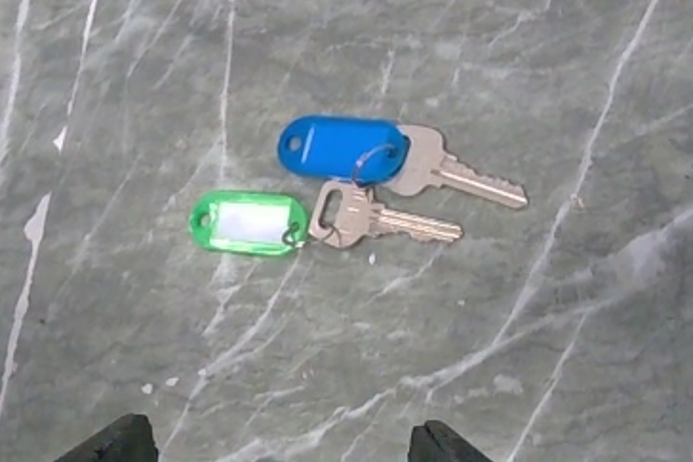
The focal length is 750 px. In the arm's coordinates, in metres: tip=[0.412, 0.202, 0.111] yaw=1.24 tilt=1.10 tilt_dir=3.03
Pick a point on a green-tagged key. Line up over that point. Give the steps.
Green-tagged key: at (229, 219)
Where the gripper would land: (421, 444)
Offset right in the image ≈ -0.070 m
Offset up in the image ≈ 0.083 m
Image right, in the arm's axes = (cos(yaw), sin(yaw)) = (cos(1.24), sin(1.24)) = (0.325, 0.946)
Image up, in the arm's axes = (-sin(yaw), cos(yaw)) = (-0.946, 0.325)
Move = offset right × image right + offset up × image up = -0.070 × (0.325, 0.946) + 0.083 × (-0.946, 0.325) = (-0.101, -0.039) m
Target = tip + move = (0.412, 0.202) + (-0.101, -0.039) = (0.311, 0.163) m
Distance to move = √((-0.101)² + (-0.039)²) = 0.108 m
Lined up before moving (within 0.02 m)? 0.108 ≥ 0.02, so no
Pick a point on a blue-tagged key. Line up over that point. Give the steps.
Blue-tagged key: at (356, 149)
Where the gripper would land: (421, 444)
Offset right in the image ≈ -0.019 m
Offset up in the image ≈ 0.101 m
Image right, in the arm's axes = (cos(yaw), sin(yaw)) = (cos(1.24), sin(1.24)) = (0.325, 0.946)
Image up, in the arm's axes = (-sin(yaw), cos(yaw)) = (-0.946, 0.325)
Move = offset right × image right + offset up × image up = -0.019 × (0.325, 0.946) + 0.101 × (-0.946, 0.325) = (-0.102, 0.015) m
Target = tip + move = (0.412, 0.202) + (-0.102, 0.015) = (0.310, 0.217) m
Distance to move = √((-0.102)² + 0.015²) = 0.103 m
Lined up before moving (within 0.02 m)? 0.103 ≥ 0.02, so no
